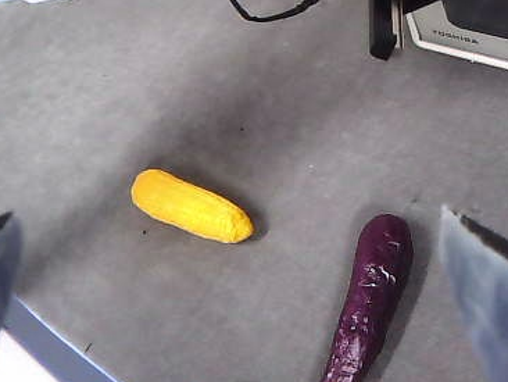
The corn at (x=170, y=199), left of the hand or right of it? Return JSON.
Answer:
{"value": "left"}
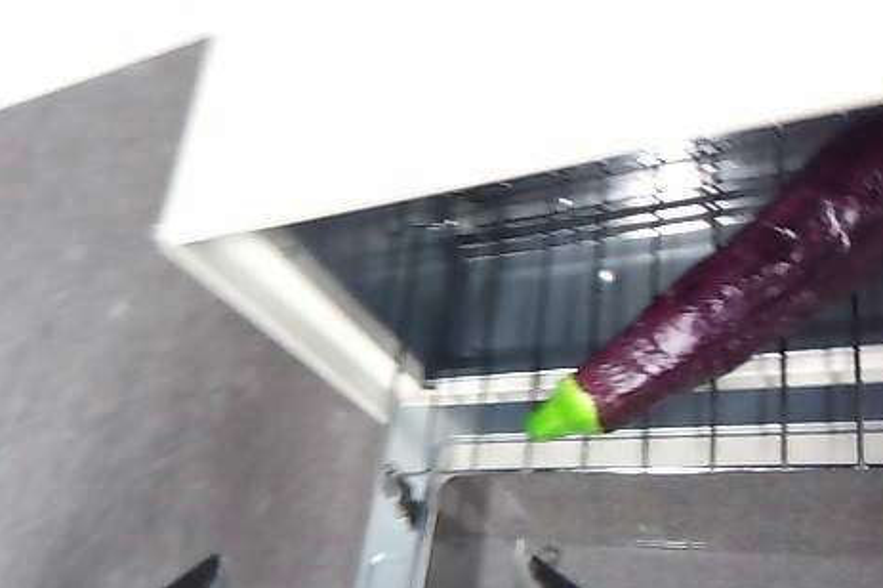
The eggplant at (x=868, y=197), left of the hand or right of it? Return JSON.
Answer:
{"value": "right"}
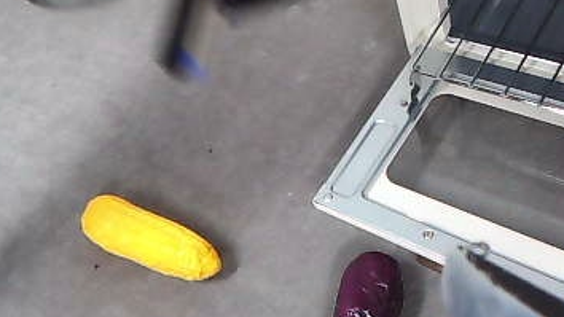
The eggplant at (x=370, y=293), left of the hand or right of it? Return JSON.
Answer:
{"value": "right"}
